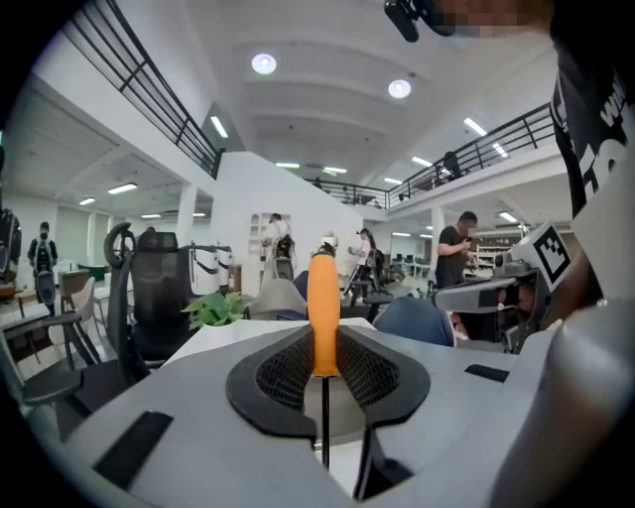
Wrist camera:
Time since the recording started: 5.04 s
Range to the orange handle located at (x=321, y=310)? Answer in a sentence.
Judging by eye, the orange handle located at (x=321, y=310) is 0.10 m from the camera.
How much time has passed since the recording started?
5.04 seconds have passed since the recording started.
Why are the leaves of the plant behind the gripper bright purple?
The plant's leaves are not purple; they are green.
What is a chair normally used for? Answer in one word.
Sitting
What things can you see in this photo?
There is a screwdriver-like tool in a black gripper, a green plant, several chairs, some people, railings and ceiling lights.
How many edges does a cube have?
Twelve edges
